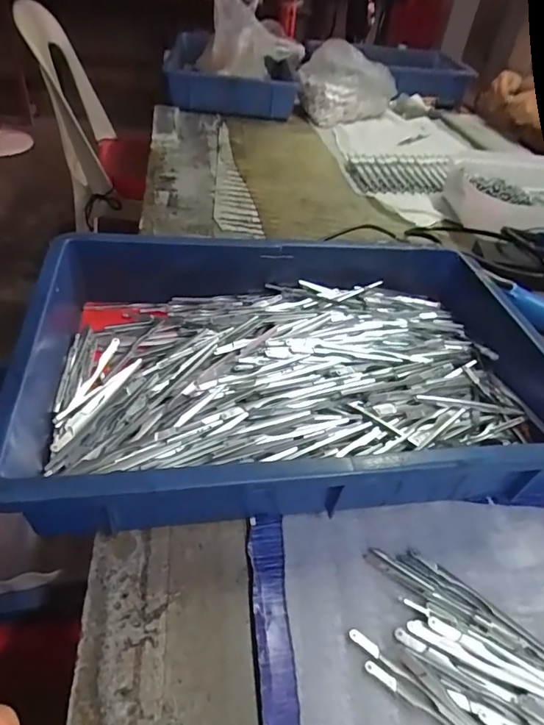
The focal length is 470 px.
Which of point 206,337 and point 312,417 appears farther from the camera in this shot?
point 206,337

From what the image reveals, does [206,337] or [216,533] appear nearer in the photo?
[216,533]

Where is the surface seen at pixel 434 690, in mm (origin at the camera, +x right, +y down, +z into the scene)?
(93, 187, 270)

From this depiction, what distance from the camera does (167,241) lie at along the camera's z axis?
1.520 ft

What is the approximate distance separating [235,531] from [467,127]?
1215 millimetres

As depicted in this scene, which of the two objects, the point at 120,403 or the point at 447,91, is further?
the point at 447,91

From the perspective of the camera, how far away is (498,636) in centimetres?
29.3

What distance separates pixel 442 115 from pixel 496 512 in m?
1.181

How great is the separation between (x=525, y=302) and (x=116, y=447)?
0.461 meters

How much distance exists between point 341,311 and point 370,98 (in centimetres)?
82.9

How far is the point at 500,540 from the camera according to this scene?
35.0 cm

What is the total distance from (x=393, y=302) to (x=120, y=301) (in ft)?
0.954

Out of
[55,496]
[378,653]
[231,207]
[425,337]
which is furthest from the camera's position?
[231,207]

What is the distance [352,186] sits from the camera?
84.3 cm

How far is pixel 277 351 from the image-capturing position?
42.7 cm

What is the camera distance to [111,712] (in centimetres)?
25.1

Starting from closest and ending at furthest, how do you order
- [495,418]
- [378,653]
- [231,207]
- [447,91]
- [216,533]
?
1. [378,653]
2. [216,533]
3. [495,418]
4. [231,207]
5. [447,91]

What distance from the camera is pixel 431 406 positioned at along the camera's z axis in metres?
0.410

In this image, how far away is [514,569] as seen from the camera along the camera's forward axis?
0.337 meters

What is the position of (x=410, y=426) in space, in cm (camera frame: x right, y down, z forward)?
(11.5, 5.3, 39.2)

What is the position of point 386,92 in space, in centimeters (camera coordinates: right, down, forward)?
(26.5, -62.5, 109.4)

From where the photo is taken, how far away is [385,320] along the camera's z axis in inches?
19.11

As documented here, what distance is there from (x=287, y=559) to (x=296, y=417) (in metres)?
0.107
